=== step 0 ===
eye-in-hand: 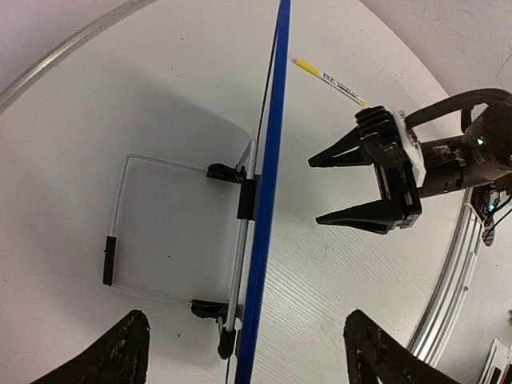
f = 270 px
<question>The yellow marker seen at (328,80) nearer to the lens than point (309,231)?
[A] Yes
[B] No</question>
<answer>[B]</answer>
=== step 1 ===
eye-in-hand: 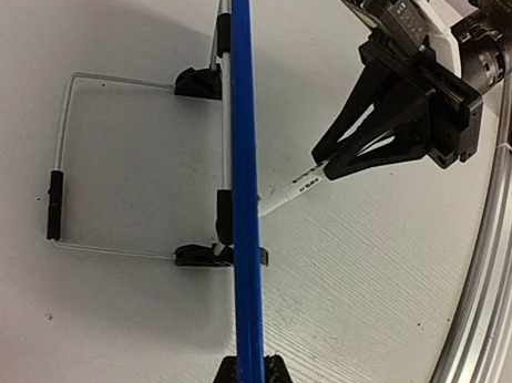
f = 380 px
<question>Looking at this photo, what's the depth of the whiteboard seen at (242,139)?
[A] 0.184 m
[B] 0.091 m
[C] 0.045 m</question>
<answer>[B]</answer>
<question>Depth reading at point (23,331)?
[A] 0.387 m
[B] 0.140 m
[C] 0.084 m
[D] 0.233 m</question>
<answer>[D]</answer>
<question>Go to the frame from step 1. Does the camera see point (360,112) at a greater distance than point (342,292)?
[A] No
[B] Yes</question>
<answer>[A]</answer>
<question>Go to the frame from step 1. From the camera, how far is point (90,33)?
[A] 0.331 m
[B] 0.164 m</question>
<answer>[A]</answer>
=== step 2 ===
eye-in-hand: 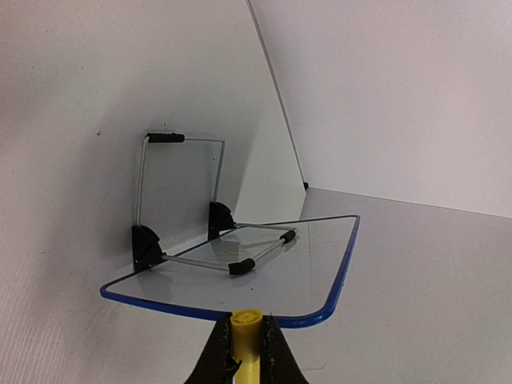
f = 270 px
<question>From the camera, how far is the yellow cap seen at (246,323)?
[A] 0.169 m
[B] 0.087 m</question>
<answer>[B]</answer>
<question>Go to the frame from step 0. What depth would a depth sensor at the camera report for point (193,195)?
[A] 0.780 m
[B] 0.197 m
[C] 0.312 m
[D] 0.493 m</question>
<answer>[C]</answer>
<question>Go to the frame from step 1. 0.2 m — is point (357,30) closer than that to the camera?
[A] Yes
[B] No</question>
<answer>[B]</answer>
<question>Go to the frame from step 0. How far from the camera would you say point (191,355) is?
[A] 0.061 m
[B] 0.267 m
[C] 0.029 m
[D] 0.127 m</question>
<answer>[B]</answer>
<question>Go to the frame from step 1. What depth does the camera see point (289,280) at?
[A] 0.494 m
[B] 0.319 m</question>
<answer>[B]</answer>
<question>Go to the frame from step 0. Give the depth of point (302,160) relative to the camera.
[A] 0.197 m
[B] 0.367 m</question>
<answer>[B]</answer>
